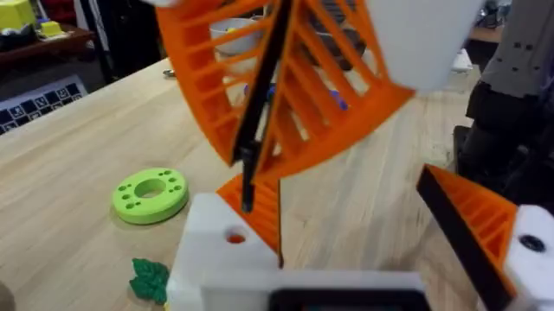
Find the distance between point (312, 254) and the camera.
Around 13.5 inches
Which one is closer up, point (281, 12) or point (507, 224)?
Point (281, 12)
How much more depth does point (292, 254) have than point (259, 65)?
Around 9.0 inches
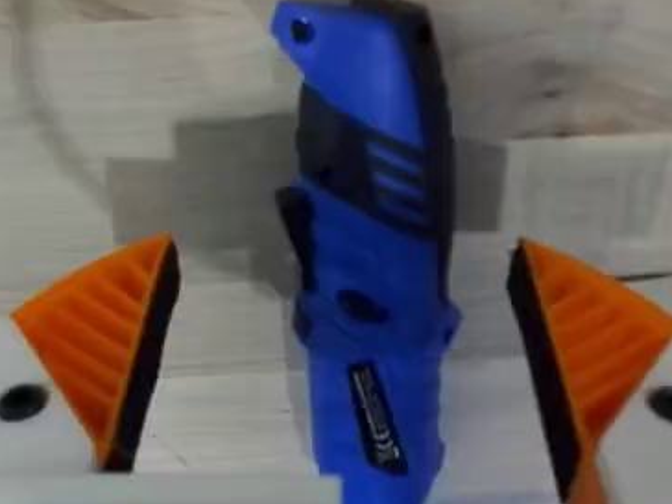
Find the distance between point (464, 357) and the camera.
Around 10.7 inches
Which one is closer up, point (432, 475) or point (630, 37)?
Point (630, 37)
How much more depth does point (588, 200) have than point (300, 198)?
Around 1.5 inches
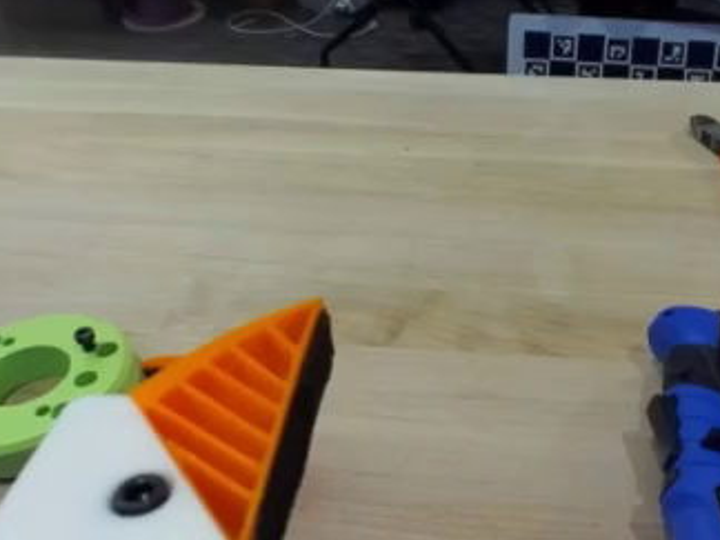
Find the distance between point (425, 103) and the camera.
Around 24.2 inches
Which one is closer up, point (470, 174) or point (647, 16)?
Point (470, 174)
